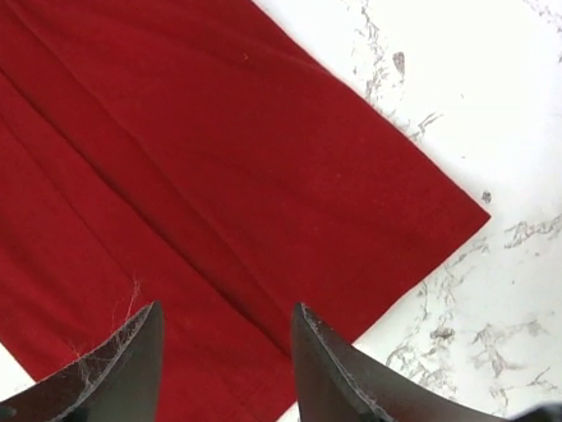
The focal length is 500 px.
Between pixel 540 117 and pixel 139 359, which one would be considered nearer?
pixel 139 359

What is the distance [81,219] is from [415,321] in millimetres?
208

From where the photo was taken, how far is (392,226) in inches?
11.58

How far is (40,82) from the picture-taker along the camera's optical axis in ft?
1.013

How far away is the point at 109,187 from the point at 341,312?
15.8cm

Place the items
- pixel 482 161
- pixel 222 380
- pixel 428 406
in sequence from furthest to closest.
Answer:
pixel 482 161
pixel 222 380
pixel 428 406

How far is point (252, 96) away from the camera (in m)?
0.307

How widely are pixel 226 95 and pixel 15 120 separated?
0.135 meters

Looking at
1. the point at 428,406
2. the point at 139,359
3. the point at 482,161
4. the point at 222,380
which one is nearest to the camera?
the point at 428,406

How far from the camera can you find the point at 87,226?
0.295m

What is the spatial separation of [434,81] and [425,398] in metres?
0.262

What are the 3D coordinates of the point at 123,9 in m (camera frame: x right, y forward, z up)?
(-0.099, 0.314, 0.126)

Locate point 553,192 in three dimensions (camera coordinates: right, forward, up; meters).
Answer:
(0.155, 0.302, 0.010)

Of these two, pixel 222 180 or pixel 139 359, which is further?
pixel 222 180

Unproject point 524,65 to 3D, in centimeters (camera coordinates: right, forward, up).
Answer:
(14.2, 31.4, 8.4)

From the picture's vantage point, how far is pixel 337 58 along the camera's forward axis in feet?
1.035

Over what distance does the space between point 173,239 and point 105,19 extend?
146mm

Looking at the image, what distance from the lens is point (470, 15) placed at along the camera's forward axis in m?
0.319

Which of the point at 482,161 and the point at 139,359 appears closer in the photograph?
the point at 139,359

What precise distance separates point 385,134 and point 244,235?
3.98 inches

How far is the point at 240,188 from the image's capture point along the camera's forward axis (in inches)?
11.75

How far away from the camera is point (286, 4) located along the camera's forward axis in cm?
32.1

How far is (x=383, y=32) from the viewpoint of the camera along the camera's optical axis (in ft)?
1.042
